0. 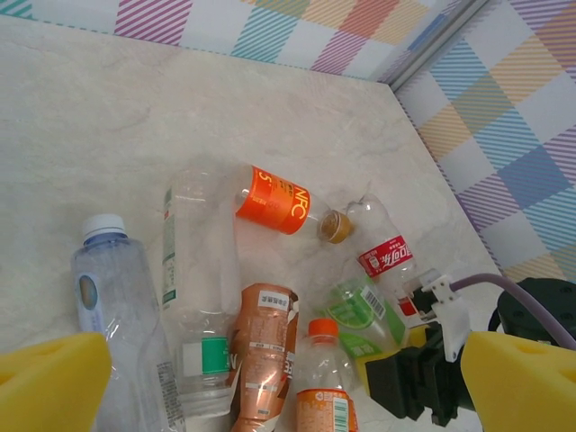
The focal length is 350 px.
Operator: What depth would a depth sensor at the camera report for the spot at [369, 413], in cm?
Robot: 37.4
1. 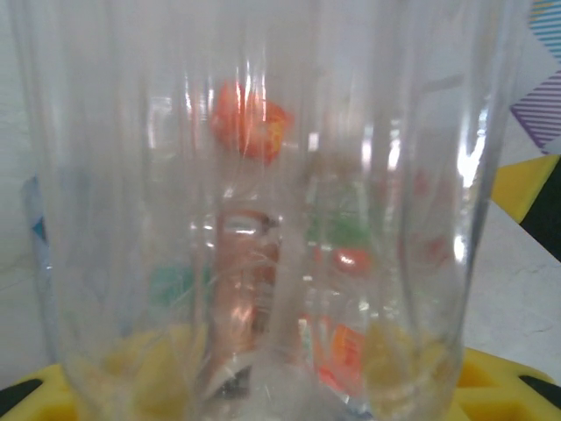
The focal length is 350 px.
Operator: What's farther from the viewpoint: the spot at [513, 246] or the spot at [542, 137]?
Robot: spot at [542, 137]
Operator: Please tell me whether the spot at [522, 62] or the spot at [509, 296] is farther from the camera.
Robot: spot at [522, 62]
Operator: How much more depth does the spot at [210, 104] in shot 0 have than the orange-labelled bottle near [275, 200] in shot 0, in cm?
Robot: 10.1
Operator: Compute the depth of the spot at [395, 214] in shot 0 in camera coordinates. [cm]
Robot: 57.3
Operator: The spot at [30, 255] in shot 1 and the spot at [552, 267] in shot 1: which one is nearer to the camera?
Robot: spot at [30, 255] in shot 1
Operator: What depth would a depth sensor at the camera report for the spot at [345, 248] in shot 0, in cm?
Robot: 47.6
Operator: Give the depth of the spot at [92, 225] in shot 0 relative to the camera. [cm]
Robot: 28.2
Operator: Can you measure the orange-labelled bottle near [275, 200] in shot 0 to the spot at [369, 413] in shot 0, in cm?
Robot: 24.8
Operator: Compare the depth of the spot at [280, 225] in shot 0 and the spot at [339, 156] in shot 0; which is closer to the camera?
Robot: spot at [280, 225] in shot 0
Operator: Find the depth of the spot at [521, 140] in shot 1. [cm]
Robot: 54.3
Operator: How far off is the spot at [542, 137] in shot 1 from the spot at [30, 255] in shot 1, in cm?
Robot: 73.5
